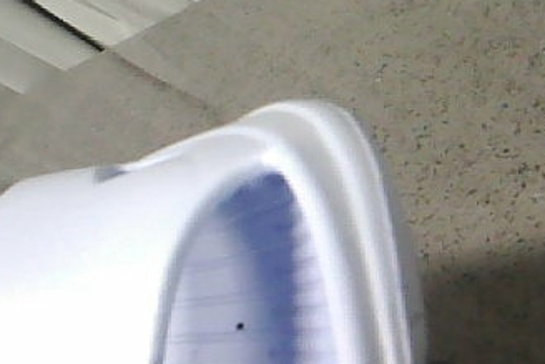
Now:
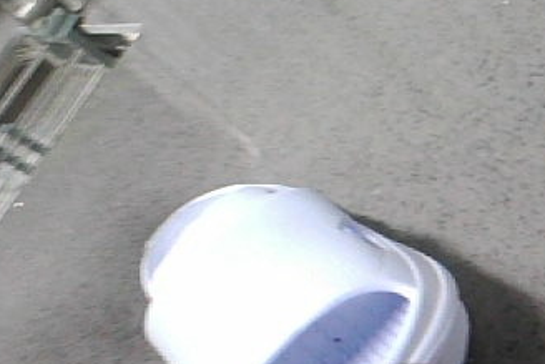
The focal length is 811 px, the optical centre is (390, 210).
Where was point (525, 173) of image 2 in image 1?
[435, 227]
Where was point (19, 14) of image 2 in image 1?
out of view
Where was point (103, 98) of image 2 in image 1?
hidden
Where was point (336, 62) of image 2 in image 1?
hidden
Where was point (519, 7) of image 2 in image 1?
[391, 82]
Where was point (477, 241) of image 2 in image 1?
hidden
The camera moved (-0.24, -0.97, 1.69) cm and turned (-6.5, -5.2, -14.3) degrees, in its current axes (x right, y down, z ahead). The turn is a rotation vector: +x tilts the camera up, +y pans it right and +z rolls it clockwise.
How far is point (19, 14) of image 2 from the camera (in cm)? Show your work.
Match in image 1: out of view, so can't triangulate
Depth: about 108.7 cm
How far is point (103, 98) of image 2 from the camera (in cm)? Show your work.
Match in image 1: hidden, so can't triangulate
Depth: about 83.0 cm
